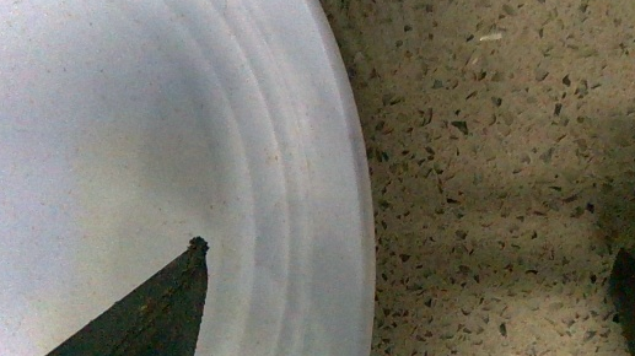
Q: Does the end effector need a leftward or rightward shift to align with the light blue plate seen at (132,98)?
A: left
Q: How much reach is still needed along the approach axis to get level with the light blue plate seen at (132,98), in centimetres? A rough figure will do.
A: 3 cm
